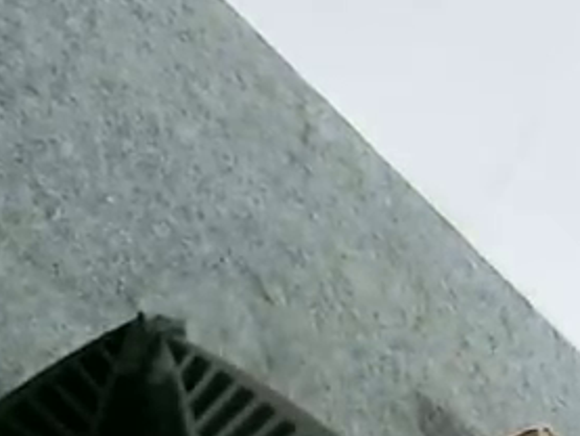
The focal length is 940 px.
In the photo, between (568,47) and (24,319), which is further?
(568,47)

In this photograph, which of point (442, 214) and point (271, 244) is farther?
point (442, 214)

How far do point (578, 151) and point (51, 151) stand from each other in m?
0.295

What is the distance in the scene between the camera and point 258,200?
0.382 meters

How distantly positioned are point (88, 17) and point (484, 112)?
0.709 ft

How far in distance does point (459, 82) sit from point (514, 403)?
15.7 centimetres

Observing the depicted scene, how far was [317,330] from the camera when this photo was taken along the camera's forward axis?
36.5 cm

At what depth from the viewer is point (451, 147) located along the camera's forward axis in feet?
1.630

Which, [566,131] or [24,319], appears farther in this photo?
[566,131]

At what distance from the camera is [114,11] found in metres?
0.369

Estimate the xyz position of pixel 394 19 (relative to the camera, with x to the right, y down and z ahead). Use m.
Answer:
(0.049, -0.093, 0.454)

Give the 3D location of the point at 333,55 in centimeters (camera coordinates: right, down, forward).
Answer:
(2.1, -7.9, 46.7)

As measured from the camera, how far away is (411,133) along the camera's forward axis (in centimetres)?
49.3

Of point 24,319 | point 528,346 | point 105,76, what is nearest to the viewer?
point 24,319

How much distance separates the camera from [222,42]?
427mm

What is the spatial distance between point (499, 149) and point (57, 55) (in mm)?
254

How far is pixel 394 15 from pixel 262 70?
0.067 metres

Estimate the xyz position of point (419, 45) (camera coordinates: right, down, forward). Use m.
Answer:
(0.061, -0.082, 0.461)

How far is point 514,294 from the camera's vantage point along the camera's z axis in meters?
0.543

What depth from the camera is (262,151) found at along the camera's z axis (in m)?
0.405

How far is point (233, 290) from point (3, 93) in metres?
0.106

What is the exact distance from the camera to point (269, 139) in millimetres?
416

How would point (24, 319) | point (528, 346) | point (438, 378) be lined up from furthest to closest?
point (528, 346) → point (438, 378) → point (24, 319)
